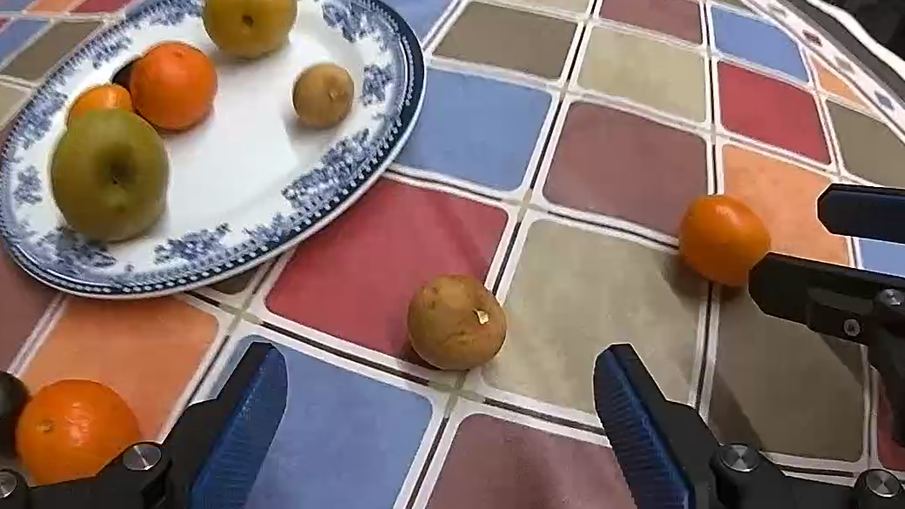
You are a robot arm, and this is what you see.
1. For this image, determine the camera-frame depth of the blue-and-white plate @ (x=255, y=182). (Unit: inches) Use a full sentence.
The blue-and-white plate @ (x=255, y=182) has a depth from the camera of 7.9 in.
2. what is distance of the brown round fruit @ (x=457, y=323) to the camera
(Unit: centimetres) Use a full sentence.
The z-distance from the camera to the brown round fruit @ (x=457, y=323) is 14.3 cm.
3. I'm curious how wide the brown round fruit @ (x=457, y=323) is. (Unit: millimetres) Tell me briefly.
The brown round fruit @ (x=457, y=323) has a width of 28 mm.
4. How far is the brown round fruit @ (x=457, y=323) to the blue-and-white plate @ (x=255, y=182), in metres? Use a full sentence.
The direct distance between the brown round fruit @ (x=457, y=323) and the blue-and-white plate @ (x=255, y=182) works out to 0.105 m.
